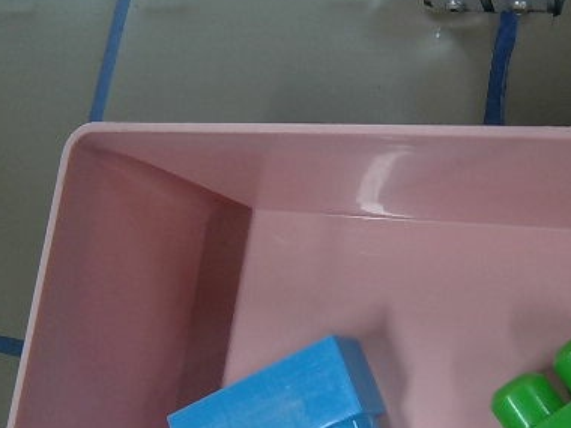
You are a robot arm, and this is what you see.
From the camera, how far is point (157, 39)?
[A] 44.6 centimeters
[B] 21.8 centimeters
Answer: A
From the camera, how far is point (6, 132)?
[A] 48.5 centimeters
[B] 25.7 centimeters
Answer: A
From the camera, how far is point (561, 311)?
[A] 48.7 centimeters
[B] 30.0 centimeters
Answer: B
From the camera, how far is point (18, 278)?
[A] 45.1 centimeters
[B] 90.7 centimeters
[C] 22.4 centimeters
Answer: A
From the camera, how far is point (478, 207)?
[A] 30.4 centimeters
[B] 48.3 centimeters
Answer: A
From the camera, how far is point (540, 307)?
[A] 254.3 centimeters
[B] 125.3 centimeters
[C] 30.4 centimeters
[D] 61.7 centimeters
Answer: C
